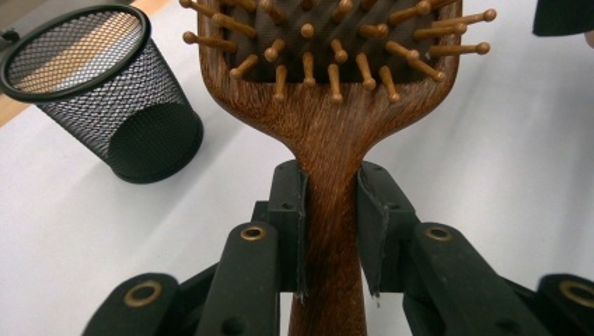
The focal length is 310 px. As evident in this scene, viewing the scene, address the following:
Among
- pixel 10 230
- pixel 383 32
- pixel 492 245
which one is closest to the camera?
pixel 383 32

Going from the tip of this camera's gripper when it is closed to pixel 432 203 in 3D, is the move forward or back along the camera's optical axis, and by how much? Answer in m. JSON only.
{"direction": "forward", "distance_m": 0.086}

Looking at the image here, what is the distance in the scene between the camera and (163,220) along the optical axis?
0.222 meters

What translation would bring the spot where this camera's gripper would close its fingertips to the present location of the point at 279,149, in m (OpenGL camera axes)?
(-0.024, 0.022, -0.128)

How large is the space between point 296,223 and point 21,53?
0.726 ft

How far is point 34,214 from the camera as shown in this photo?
24.0 centimetres

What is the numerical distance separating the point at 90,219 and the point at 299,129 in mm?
223

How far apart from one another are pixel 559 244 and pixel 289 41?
0.198 m

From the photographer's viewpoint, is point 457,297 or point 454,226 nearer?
point 457,297

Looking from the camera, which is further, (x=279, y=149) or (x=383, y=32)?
(x=279, y=149)

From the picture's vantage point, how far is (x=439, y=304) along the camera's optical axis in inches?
2.18

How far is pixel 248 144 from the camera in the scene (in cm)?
24.8

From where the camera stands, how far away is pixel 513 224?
0.185 m

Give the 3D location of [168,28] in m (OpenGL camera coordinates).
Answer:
(-0.151, 0.164, -0.355)

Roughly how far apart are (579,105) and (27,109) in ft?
1.626

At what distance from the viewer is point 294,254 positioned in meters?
0.074

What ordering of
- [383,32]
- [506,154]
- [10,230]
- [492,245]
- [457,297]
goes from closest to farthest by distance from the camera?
[457,297]
[383,32]
[492,245]
[506,154]
[10,230]

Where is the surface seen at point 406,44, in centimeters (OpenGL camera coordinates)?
(2.9, 3.2, -7.9)

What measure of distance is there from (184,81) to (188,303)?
0.279m

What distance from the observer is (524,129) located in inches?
8.60

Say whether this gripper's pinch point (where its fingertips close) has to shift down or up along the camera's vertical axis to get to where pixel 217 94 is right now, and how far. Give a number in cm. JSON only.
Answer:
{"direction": "up", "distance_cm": 2.7}

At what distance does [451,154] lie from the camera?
0.710 ft

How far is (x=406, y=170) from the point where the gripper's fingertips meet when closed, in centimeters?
12.3

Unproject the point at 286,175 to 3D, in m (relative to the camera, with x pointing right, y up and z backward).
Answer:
(-0.003, -0.002, -0.087)

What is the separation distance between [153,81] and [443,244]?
7.60 inches

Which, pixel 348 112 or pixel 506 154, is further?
pixel 506 154

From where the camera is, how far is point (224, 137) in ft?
0.839
